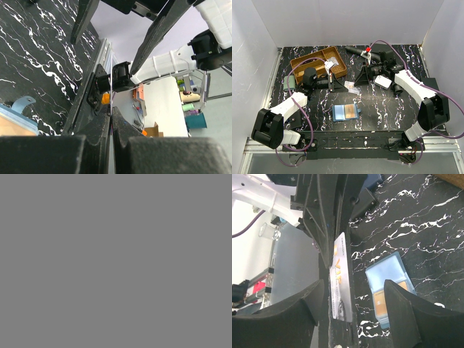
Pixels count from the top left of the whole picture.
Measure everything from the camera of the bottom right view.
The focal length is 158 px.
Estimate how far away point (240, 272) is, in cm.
155.6
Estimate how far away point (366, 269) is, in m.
0.42
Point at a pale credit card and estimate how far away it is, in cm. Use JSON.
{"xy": [341, 279], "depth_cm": 16.0}
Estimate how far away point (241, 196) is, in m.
0.39
